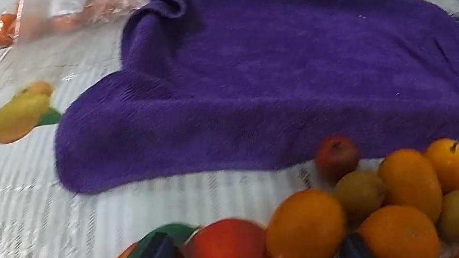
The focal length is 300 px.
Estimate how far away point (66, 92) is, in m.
0.18
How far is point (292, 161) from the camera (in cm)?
15.3
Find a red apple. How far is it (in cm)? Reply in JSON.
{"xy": [336, 158], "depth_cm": 14.0}
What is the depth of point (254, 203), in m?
0.14
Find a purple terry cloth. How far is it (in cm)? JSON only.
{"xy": [240, 71], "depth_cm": 19.7}
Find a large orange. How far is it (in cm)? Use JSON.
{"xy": [400, 234], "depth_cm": 10.6}
